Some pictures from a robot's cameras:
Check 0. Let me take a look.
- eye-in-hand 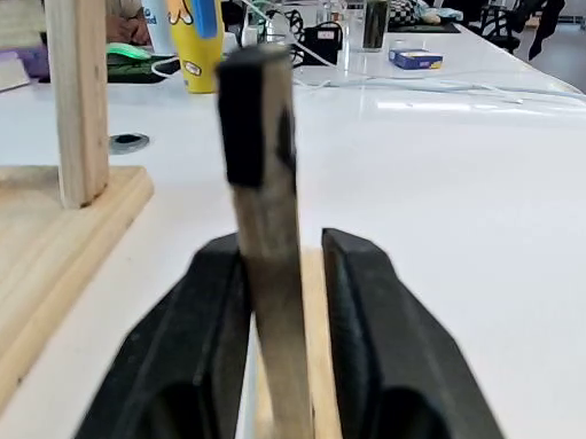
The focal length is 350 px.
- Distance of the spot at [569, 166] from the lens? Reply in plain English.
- 13.4in, roughly.
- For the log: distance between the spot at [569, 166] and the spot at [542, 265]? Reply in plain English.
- Estimated: 6.8in.
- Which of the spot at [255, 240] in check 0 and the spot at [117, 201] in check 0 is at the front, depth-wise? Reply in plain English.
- The spot at [255, 240] in check 0 is in front.
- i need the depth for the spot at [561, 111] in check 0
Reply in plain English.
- Its depth is about 18.9in.
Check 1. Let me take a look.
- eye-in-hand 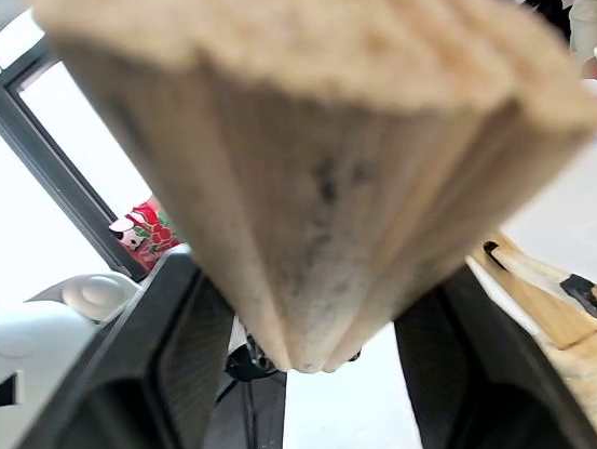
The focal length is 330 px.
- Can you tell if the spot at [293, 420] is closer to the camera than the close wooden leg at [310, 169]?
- No.
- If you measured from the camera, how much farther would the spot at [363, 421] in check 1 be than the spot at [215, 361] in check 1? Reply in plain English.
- By about 12.3in.
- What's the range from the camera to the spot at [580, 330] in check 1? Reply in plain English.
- It's roughly 11.4in from the lens.
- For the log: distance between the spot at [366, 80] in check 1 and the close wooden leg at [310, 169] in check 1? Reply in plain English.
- Best guess: 0.5in.
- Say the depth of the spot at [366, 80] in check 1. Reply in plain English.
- Looks like 1.6in.
